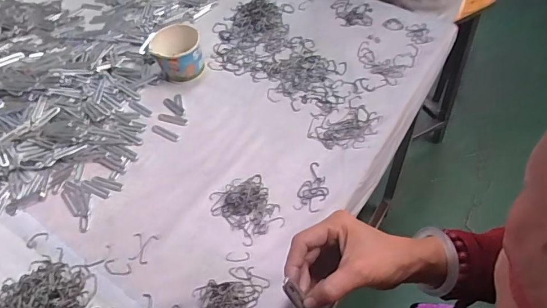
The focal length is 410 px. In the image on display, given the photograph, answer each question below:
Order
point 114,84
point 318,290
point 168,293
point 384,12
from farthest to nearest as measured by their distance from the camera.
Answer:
point 384,12 → point 114,84 → point 168,293 → point 318,290

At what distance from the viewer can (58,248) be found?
58.6cm

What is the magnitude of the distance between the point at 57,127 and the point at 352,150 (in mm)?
503

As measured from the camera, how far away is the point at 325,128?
2.273ft

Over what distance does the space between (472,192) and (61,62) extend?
1418 mm

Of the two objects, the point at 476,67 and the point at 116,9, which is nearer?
the point at 116,9

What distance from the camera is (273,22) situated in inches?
34.18

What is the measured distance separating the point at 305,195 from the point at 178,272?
0.696 ft

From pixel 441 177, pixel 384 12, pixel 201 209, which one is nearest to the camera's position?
pixel 201 209

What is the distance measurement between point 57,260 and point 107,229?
76mm

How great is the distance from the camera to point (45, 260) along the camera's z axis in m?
0.579

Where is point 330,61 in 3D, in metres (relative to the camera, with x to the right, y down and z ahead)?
(0.111, -0.180, 0.796)

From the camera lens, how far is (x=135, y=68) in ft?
2.650

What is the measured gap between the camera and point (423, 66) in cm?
78.7

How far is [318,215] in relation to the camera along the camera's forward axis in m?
0.601

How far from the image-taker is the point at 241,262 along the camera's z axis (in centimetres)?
56.4

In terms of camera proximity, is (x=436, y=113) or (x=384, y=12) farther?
(x=436, y=113)

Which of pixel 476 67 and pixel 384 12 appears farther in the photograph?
pixel 476 67

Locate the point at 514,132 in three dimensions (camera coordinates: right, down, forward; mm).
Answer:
(1012, -90, 1725)

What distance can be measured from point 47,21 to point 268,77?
1.756 ft

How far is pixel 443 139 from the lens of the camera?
1684 millimetres

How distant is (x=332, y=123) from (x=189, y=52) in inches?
11.12

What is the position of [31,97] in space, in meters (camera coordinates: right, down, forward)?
(-0.428, -0.101, 0.727)
